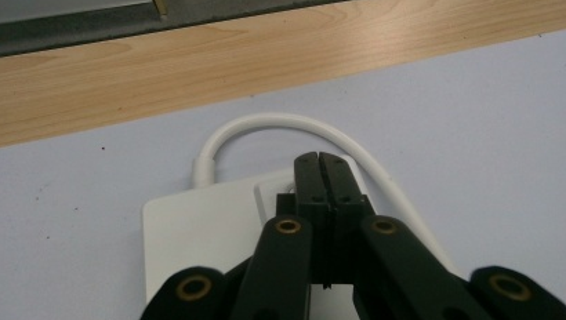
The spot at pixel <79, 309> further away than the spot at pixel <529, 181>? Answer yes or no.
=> No.
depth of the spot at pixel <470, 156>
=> 155 millimetres.
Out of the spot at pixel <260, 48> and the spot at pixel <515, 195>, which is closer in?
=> The spot at pixel <515, 195>.
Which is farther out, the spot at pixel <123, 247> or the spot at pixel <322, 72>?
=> The spot at pixel <322, 72>.
